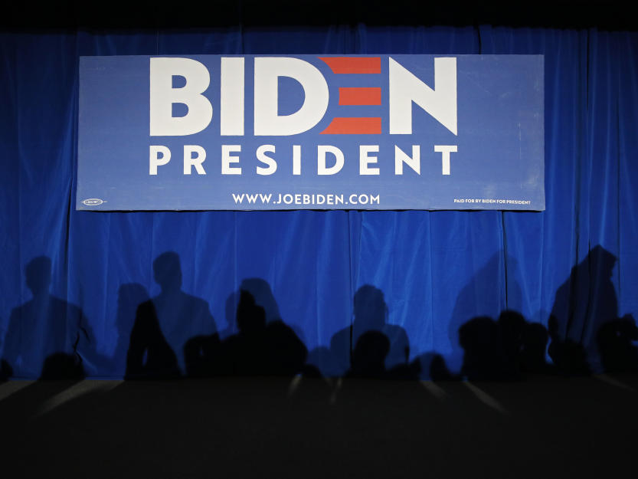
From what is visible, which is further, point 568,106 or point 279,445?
point 568,106

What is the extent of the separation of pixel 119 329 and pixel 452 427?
234 cm

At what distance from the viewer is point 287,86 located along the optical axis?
2.74 meters

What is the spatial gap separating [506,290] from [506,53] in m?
1.78

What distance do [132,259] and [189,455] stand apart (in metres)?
1.56

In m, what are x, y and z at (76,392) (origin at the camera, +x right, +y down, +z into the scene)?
(-1.59, 1.01, 2.51)

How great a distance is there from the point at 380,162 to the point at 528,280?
139 cm

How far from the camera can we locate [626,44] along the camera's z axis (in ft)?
9.23

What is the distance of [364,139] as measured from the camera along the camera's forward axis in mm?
2710

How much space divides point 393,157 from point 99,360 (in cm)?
260

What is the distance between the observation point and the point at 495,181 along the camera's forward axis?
2687mm

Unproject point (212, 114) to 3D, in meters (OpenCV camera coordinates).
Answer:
(-0.77, -0.90, 2.73)

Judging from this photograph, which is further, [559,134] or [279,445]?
[559,134]

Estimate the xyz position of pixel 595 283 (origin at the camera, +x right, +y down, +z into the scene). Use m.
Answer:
(2.03, 0.33, 2.74)

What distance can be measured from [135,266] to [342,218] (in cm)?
157

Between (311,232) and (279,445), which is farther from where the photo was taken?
(311,232)

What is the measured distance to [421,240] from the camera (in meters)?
2.76

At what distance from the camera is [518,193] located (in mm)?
2685

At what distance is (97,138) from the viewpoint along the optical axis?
2756 mm

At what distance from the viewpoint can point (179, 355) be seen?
2.77 m

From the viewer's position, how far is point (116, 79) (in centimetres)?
277
